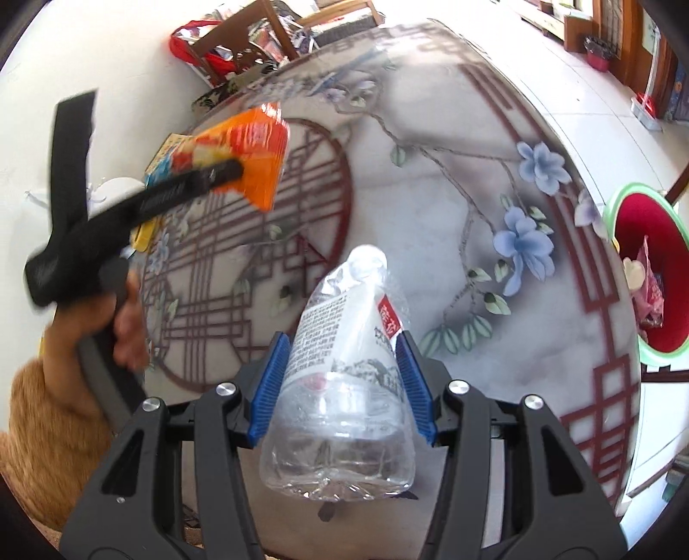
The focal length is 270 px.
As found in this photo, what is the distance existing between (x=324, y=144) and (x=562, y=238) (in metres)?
0.280

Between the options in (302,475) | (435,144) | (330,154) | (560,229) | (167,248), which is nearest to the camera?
(302,475)

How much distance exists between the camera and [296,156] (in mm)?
319

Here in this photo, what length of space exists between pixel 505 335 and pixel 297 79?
53.4 cm

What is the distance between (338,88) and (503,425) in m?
0.441

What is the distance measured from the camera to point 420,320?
0.193m

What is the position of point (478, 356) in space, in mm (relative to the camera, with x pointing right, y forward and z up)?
(98, 166, -62)

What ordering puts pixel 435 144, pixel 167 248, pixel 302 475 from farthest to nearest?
pixel 167 248, pixel 435 144, pixel 302 475

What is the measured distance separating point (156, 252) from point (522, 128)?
1.952 feet

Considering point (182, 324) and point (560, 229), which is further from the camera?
point (182, 324)

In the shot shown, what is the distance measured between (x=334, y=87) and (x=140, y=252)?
0.510 m

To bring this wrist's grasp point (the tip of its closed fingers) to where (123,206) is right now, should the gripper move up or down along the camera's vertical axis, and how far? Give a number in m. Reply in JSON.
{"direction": "up", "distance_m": 0.068}

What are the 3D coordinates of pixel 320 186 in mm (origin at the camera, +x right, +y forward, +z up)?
(-24, 281, 92)

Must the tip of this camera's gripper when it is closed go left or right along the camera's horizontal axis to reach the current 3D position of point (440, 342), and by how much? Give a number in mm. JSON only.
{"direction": "right", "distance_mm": 71}

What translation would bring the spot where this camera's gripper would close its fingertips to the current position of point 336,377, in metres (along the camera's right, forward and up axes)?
(-0.004, -0.037, -0.003)

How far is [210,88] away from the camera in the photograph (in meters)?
0.892

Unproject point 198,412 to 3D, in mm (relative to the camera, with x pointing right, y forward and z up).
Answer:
(-42, 61, -41)

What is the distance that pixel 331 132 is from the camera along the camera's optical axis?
0.308 metres

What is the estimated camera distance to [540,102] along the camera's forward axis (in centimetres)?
20.4

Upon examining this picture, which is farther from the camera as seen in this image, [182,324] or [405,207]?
[182,324]

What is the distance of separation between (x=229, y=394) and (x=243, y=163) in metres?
0.168

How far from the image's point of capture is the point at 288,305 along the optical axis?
24.7cm

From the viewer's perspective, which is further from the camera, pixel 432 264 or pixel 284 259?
pixel 284 259

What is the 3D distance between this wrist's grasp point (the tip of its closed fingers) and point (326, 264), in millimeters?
123

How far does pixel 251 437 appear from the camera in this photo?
61 millimetres

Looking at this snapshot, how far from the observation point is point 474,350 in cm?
16.9

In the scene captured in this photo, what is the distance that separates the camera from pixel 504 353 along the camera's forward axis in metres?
0.158
